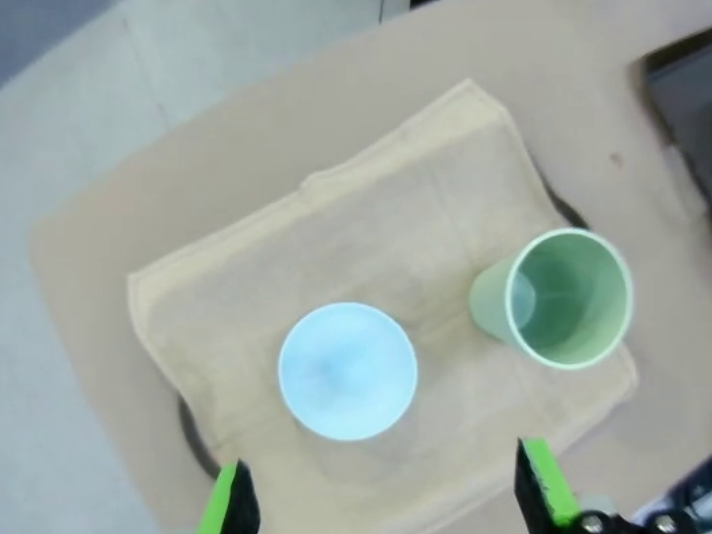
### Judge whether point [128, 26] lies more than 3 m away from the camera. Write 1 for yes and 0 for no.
0

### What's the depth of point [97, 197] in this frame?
0.432 m.

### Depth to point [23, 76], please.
1.220 m.

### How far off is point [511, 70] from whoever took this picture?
0.443 m.

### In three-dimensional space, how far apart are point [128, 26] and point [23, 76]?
0.386 m.

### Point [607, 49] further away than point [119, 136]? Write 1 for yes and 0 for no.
0

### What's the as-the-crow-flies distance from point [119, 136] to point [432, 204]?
1.113 m.

